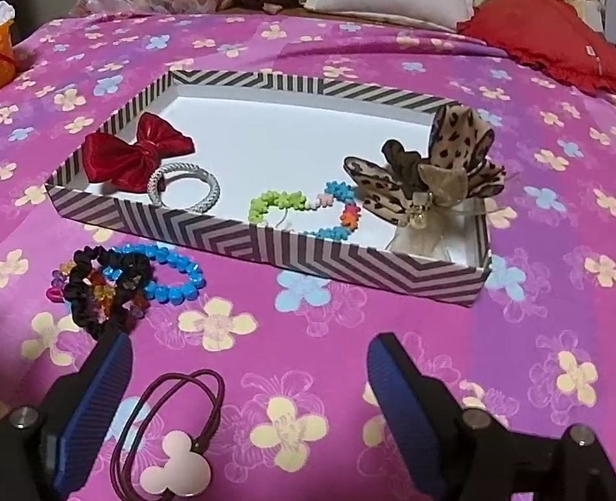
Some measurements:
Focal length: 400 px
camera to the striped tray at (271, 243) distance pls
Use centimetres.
About 24.1 centimetres

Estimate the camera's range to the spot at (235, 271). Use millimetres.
About 259 millimetres

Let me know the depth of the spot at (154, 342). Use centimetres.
About 21.8 centimetres

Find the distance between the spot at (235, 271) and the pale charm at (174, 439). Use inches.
About 4.7 inches

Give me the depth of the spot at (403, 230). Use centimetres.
About 27.9 centimetres

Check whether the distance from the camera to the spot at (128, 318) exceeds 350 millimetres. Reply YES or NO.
NO

